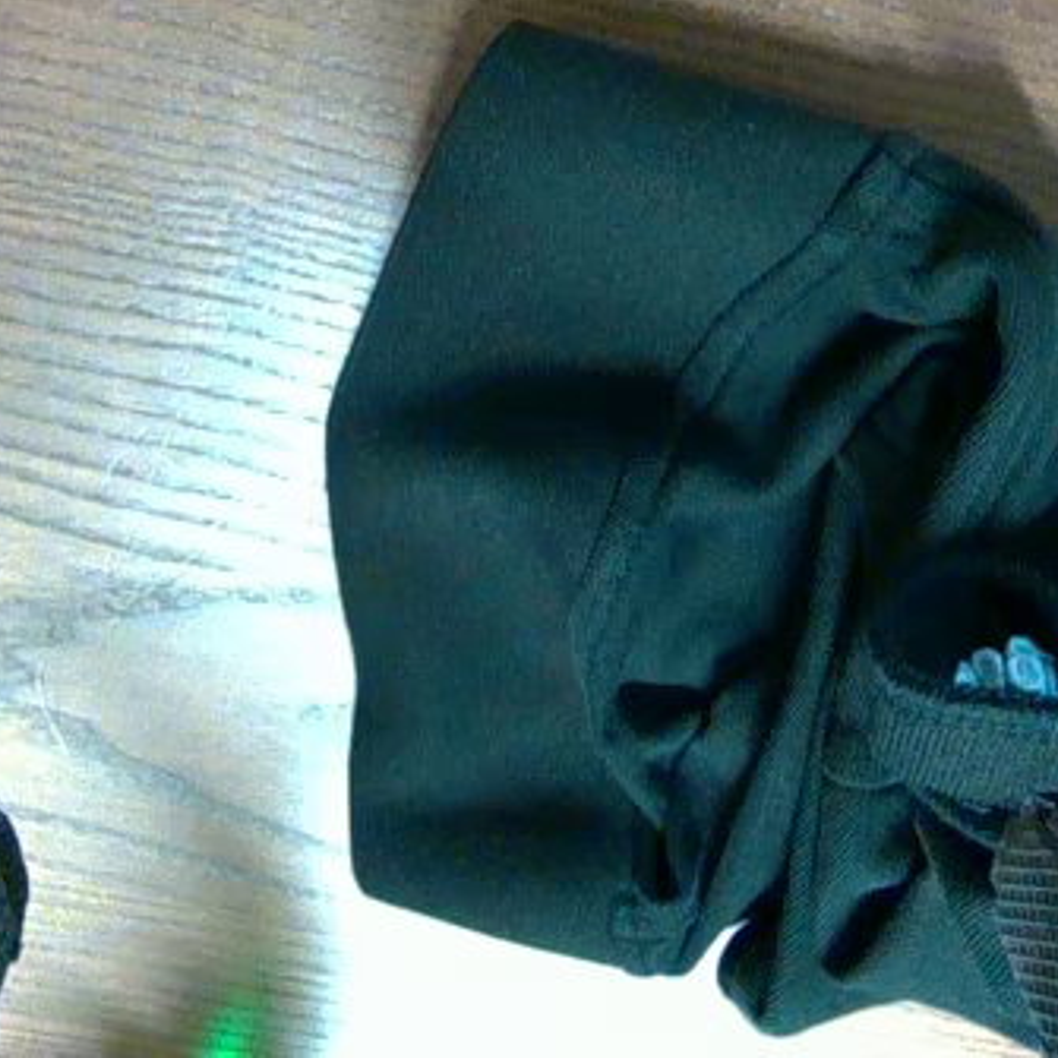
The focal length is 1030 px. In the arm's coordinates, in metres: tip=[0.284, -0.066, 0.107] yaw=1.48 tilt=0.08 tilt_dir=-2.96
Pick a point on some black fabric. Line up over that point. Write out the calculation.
Black fabric: at (781, 440)
Spot straight below the gripper: (518, 456)
Error right in the image ≈ 0.050 m
Error up in the image ≈ 0.005 m
Image right, in the arm's axes = (cos(yaw), sin(yaw)) = (cos(1.48), sin(1.48)) = (0.091, 0.996)
Image up, in the arm's axes = (-sin(yaw), cos(yaw)) = (-0.996, 0.091)
Move = error right * image right + error up * image up = 0.050 * (0.091, 0.996) + 0.005 * (-0.996, 0.091) = (0.000, 0.050) m
Goal = tip + move = (0.284, -0.066) + (0.000, 0.050) = (0.284, -0.016) m
Length of the move = sqrt(0.000^2 + 0.050^2) = 0.050 m
Lined up before moving (within 0.02 m)? 0.050 >= 0.02, so no
